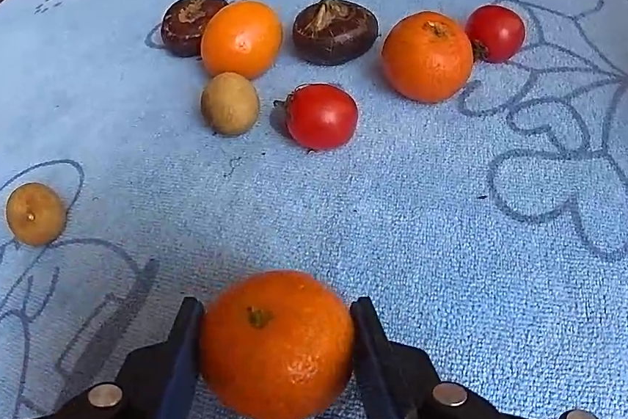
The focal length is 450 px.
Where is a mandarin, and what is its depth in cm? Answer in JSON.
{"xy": [276, 343], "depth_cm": 9.6}
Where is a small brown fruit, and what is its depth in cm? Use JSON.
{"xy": [35, 214], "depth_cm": 16.7}
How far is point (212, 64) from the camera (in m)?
0.207
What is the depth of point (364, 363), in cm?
9.4
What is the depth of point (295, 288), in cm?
10.6
